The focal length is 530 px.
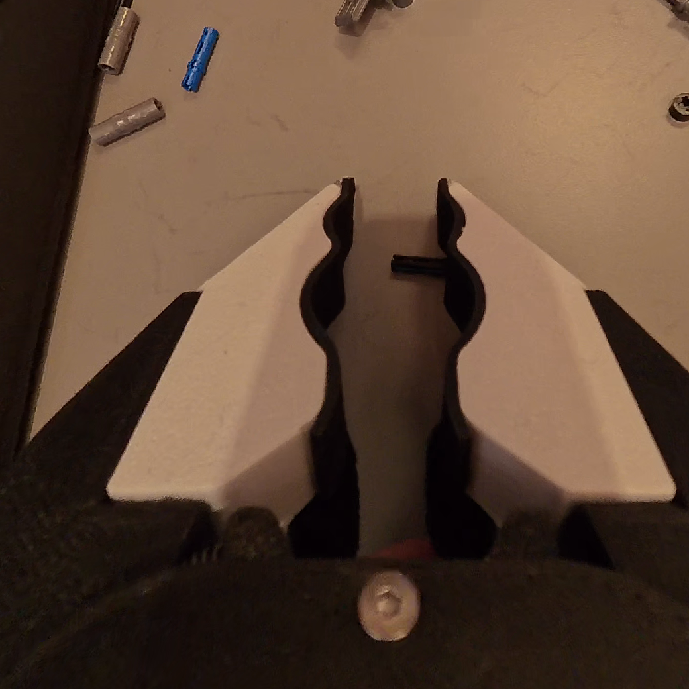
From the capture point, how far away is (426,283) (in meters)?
0.154

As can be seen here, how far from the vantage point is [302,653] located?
0.053 meters

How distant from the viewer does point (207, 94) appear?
17.6 cm

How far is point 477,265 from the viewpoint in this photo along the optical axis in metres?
0.098

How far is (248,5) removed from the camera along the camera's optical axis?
0.176 meters

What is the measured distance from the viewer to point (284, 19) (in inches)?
6.80

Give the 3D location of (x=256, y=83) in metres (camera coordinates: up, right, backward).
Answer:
(0.091, -0.030, -0.173)

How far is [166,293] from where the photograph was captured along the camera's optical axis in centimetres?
17.2

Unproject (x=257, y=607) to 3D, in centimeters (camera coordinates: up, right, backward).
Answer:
(-2.3, -0.7, -5.6)

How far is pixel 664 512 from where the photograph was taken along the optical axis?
0.208ft

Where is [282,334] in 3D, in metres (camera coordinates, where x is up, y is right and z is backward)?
(0.003, -0.009, -0.087)

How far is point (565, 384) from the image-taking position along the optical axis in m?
0.077
